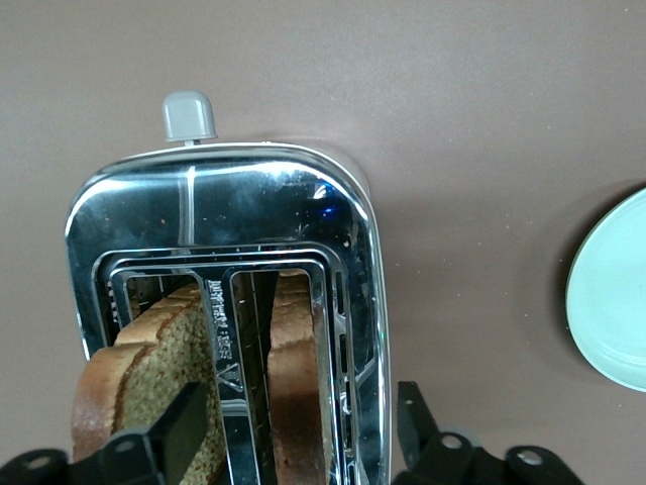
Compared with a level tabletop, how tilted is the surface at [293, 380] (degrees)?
about 31°
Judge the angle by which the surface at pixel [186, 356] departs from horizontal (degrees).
about 82°
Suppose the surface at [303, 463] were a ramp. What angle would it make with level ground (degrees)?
about 8°
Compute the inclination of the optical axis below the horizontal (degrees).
about 75°
